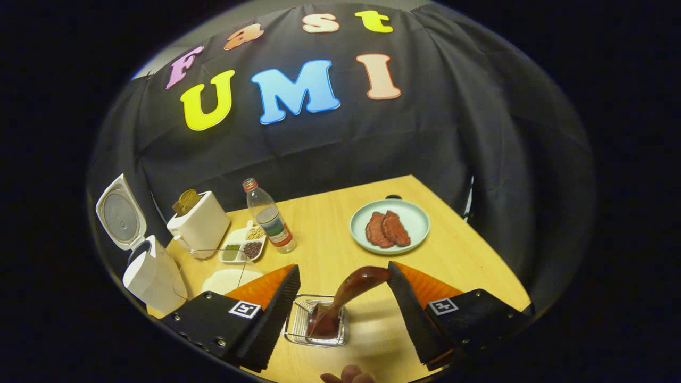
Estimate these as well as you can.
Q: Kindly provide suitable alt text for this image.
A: A gripper reaches over a wooden table set with food and kitchen items before a lettered black backdrop.
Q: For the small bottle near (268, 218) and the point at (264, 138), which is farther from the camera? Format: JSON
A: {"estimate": "point at (264, 138)"}
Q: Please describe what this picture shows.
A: A fisheye view shows a two-fingered gripper with orange and black jaws above a light wooden table holding food, a bottle and white appliances, in front of a black curtain bearing colourful letters.
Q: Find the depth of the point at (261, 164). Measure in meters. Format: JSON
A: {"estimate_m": 0.707}
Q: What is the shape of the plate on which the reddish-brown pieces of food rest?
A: The plate is round.
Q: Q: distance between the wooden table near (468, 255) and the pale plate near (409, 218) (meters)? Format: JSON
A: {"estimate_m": 0.197}
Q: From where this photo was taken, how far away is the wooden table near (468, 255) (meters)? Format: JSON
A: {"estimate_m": 0.279}
